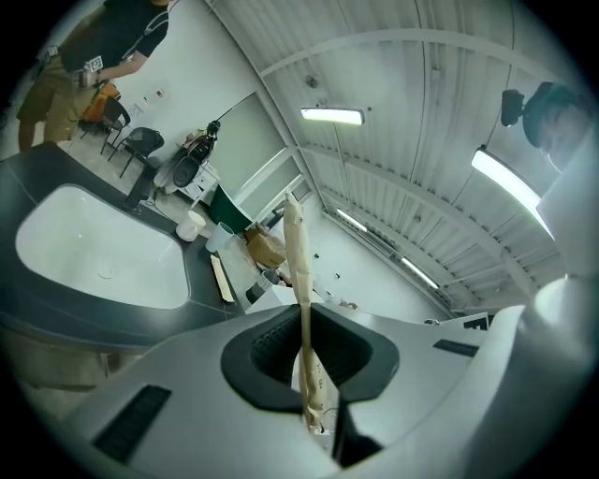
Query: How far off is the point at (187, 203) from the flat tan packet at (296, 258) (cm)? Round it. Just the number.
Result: 310
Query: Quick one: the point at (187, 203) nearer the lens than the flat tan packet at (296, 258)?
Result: no
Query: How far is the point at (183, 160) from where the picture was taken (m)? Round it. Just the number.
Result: 1.49
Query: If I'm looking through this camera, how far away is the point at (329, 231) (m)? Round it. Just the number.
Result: 5.61
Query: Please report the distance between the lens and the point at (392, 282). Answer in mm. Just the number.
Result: 4155
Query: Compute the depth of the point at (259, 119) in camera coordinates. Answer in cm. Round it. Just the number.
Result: 257
